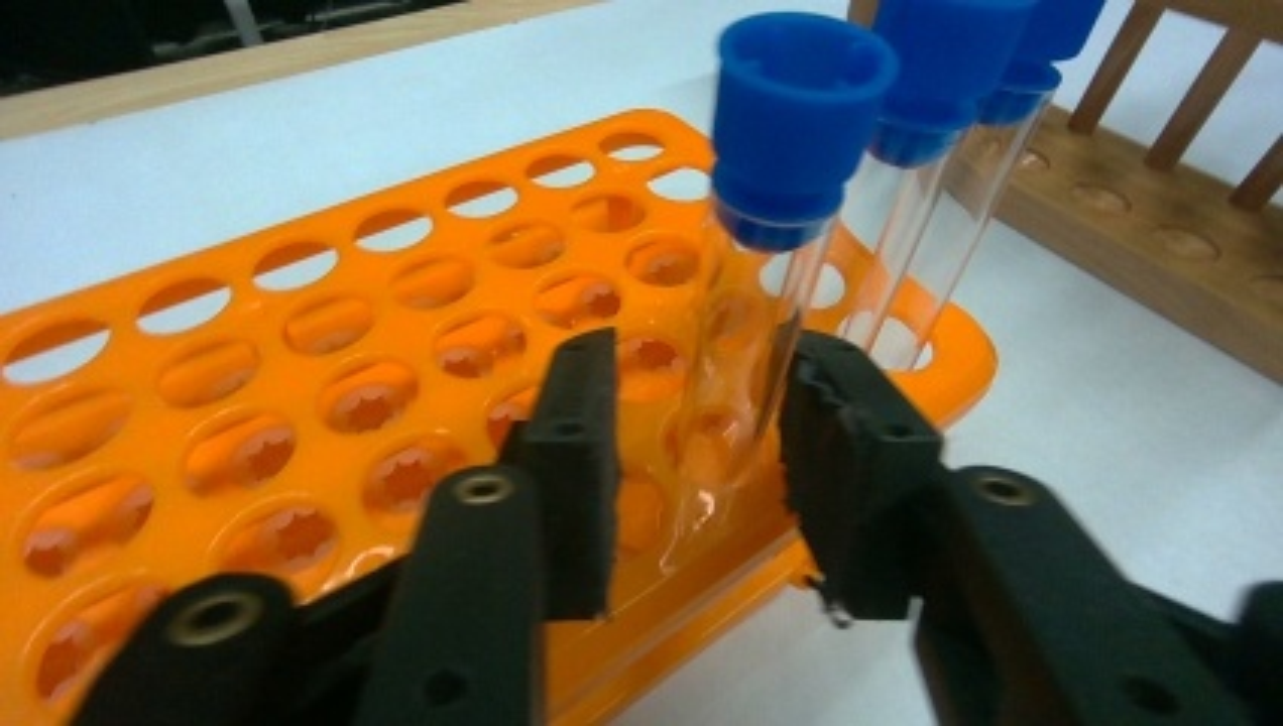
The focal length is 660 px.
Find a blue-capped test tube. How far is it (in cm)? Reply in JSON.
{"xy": [990, 149], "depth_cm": 9.6}
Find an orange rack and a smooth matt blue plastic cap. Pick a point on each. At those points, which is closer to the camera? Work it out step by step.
Orange rack: at (252, 391), depth ≈ 12.0 cm
Smooth matt blue plastic cap: at (809, 68), depth ≈ 6.2 cm
Depths: 6.2 < 12.0
Closer: smooth matt blue plastic cap
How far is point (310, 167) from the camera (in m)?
0.256
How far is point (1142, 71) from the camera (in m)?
0.321
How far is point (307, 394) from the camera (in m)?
0.119
